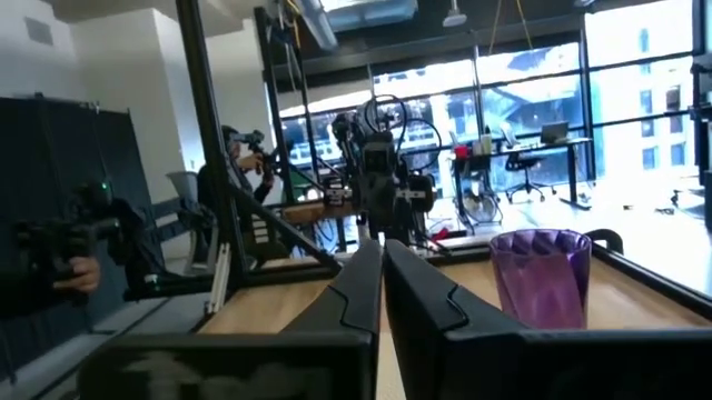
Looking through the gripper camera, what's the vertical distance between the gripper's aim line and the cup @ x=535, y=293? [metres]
0.137 m down
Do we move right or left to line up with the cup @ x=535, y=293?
Right
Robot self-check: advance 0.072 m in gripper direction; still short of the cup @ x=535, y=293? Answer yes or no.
Yes
